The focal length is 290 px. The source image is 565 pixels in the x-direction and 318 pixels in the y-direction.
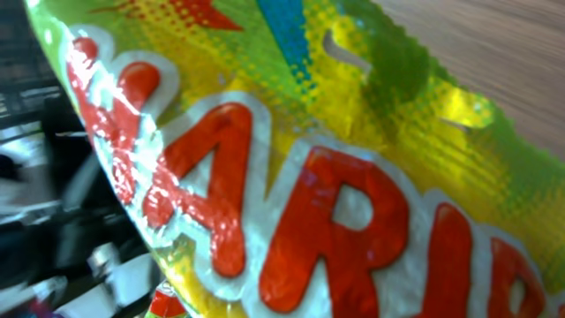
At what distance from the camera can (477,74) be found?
18.8 cm

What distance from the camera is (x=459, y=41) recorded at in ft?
0.620

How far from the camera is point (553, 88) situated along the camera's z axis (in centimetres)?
16.6

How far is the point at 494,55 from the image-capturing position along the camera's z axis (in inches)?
7.04

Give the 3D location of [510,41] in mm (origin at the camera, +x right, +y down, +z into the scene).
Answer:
(140, -71, 172)

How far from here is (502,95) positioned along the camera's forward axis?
7.17 inches

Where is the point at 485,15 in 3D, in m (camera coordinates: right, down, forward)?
(0.128, -0.088, 0.176)

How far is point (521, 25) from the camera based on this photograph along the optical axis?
16.7 cm

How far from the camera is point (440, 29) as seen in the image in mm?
194

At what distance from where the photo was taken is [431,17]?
0.640ft

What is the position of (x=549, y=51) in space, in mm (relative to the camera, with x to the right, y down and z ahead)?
(154, -61, 162)

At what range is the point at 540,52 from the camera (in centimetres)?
16.5
